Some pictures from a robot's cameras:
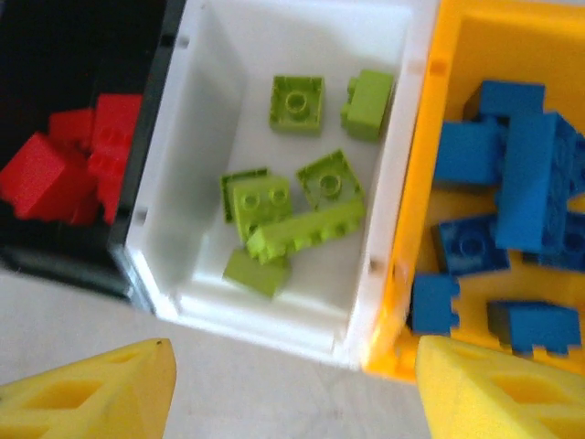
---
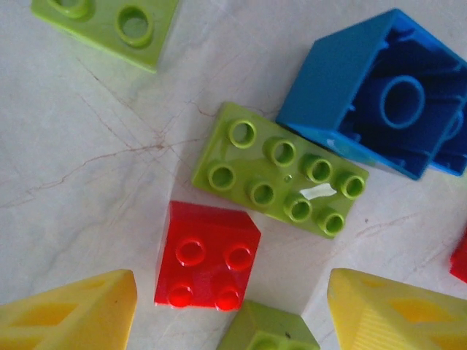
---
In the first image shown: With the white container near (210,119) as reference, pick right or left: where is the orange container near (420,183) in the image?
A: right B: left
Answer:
A
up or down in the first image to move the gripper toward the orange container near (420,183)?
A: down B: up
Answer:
B
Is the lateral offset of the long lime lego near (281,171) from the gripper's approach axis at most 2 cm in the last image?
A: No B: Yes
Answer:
A
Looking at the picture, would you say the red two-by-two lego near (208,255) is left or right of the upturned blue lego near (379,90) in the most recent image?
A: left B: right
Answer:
A
